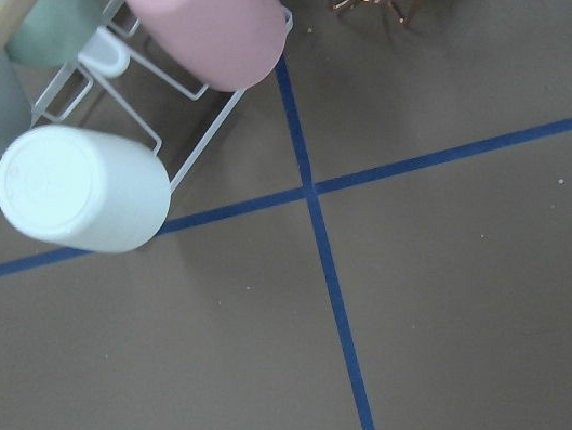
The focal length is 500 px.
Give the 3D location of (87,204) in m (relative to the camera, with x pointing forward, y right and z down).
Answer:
(0.256, -0.099, -0.005)

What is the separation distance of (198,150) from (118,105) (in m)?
0.08

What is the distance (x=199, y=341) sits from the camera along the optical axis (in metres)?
0.41

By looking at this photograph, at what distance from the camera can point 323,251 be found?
405 millimetres

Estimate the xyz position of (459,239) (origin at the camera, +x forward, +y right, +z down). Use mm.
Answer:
(398, 139, 20)

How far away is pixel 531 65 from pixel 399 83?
0.11 m

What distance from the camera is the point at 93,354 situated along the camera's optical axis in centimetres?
41.4

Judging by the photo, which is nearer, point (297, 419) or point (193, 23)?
point (193, 23)

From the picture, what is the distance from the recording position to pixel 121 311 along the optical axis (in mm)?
414

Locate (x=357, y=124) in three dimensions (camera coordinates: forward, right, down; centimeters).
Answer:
(40.8, 5.8, -7.4)

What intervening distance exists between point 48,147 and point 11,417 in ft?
0.90

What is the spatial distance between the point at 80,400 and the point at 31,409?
1.62 inches

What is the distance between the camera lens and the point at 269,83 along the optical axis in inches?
16.30

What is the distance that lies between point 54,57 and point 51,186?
0.12 meters

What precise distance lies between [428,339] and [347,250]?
0.313 ft

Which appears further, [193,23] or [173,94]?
[173,94]

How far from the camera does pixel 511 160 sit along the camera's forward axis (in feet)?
1.30

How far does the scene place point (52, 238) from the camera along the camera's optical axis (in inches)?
10.18

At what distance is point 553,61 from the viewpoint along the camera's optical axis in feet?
1.31

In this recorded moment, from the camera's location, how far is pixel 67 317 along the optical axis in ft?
1.37
